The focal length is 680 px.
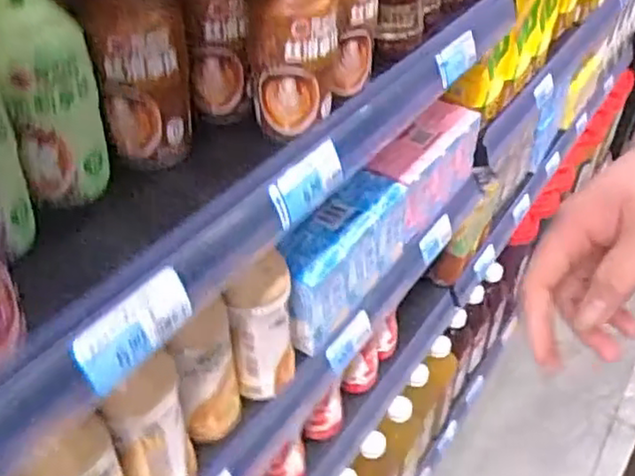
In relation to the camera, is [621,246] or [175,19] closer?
[621,246]

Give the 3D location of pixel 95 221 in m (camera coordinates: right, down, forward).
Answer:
(-0.152, -0.012, 0.486)

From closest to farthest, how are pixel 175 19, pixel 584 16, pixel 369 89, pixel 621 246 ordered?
pixel 621 246
pixel 175 19
pixel 369 89
pixel 584 16

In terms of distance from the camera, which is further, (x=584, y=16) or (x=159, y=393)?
(x=584, y=16)

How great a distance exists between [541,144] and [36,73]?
3.972ft

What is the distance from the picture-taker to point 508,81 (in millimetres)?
963

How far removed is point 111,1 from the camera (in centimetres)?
42.1

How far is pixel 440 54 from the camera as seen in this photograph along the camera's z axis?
65.7 cm

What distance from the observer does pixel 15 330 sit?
1.205ft

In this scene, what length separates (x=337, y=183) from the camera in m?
0.556

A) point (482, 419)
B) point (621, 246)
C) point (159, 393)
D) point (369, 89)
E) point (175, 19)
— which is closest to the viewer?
point (621, 246)

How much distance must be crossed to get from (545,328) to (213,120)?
12.37 inches

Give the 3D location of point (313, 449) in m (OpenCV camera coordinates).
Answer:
(-0.004, 0.276, 0.904)

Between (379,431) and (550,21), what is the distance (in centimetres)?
69.6

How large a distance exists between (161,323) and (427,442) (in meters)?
0.940

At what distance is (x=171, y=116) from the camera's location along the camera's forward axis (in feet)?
1.601

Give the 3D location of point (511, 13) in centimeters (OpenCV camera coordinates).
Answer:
(22.7, -26.3, 77.4)

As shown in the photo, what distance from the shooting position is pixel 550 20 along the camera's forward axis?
3.392 ft

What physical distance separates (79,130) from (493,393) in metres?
1.261

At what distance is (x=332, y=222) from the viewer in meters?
0.720

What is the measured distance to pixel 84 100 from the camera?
17.21 inches

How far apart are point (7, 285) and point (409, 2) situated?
0.407 meters
